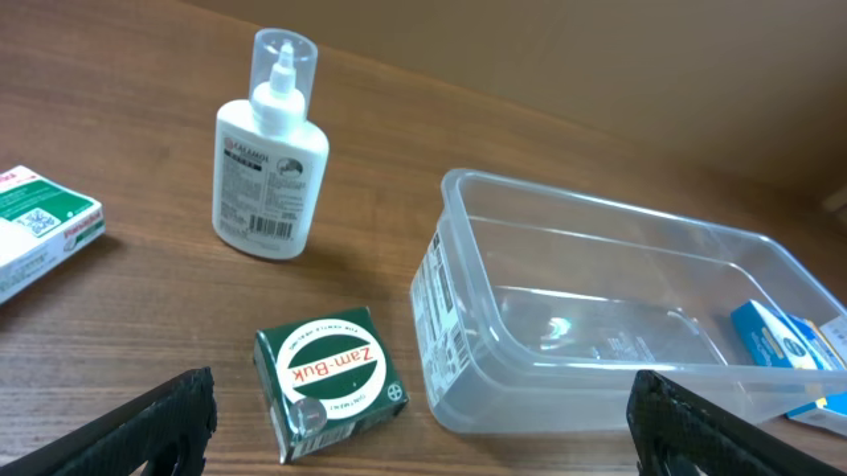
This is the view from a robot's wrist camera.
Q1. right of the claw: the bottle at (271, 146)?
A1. Nope

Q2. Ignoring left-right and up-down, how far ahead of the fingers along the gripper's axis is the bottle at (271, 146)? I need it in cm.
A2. Approx. 15.2 cm.

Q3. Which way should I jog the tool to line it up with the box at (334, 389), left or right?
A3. Pretty sure it's left.

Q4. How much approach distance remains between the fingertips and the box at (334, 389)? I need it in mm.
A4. 86 mm more.

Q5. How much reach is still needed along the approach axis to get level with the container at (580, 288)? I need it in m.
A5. About 0.236 m along the axis.

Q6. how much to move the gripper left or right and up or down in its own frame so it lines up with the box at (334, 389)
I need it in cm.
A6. You'd move 4.4 cm left and 8.7 cm down.

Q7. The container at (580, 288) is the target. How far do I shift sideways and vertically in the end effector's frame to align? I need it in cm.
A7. Move 13.1 cm right and 12.5 cm down.

